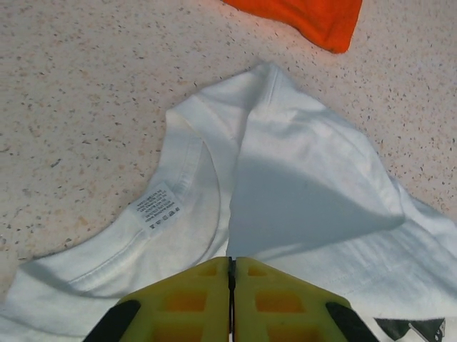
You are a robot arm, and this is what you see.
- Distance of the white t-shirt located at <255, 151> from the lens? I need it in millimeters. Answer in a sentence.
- Looking through the camera, the white t-shirt located at <255, 151> is about 217 millimeters away.
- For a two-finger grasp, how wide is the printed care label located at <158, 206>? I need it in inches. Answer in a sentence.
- The span of the printed care label located at <158, 206> from edge to edge is 1.1 inches.
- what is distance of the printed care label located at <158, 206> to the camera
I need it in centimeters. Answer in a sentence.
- The distance between the lens and the printed care label located at <158, 206> is 19.9 centimeters.
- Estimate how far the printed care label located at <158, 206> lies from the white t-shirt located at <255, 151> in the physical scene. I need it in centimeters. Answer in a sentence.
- The 3D distance between the white t-shirt located at <255, 151> and the printed care label located at <158, 206> comes to 8.4 centimeters.
